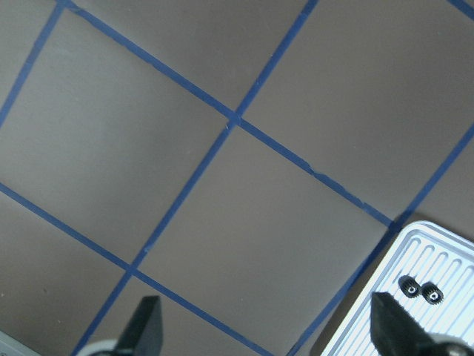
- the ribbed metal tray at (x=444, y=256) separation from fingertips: 32.0 cm
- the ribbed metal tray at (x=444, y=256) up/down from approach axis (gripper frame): 5.6 cm down
